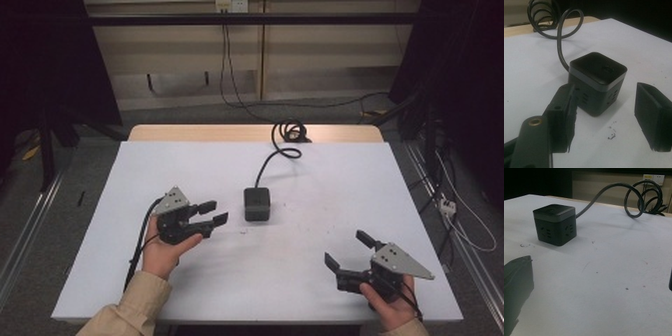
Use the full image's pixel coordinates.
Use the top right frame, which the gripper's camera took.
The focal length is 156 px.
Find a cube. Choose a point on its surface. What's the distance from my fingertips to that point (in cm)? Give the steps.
Where the fingertips would meet: at (604, 95), depth ≈ 11.4 cm
Cube: at (597, 75), depth ≈ 18.1 cm
Ahead = object depth - fingertip depth = 18.1 - 11.4 = 6.7 cm
Right of the fingertips ≈ -0.3 cm
Down from the fingertips ≈ -1.9 cm
Total distance = sqrt(ahead^2 + right^2 + down^2) = sqrt(6.7^2 + (-0.3)^2 + (-1.9)^2) = 7.0 cm
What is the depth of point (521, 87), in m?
0.227
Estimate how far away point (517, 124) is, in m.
0.178
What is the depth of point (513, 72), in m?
0.248
